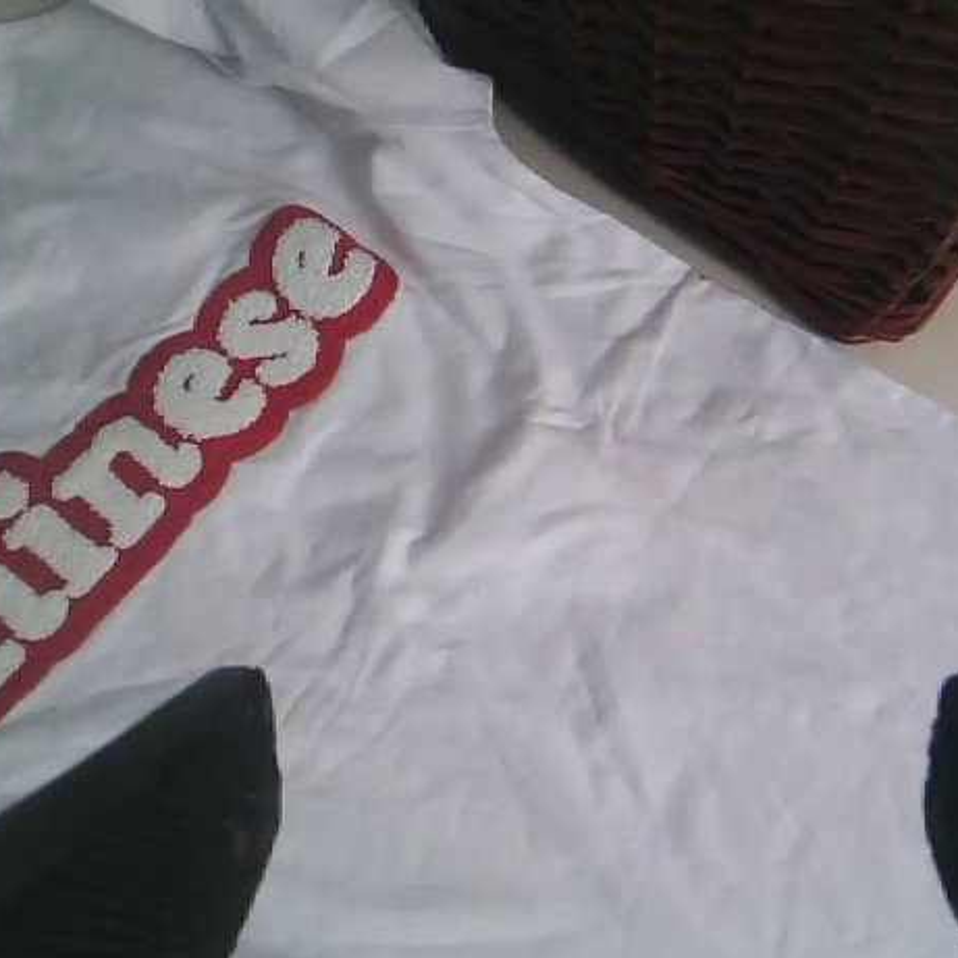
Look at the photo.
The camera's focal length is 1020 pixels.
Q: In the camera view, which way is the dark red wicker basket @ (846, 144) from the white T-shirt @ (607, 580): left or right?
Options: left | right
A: right
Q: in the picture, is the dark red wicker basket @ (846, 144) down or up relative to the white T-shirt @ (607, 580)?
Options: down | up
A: up
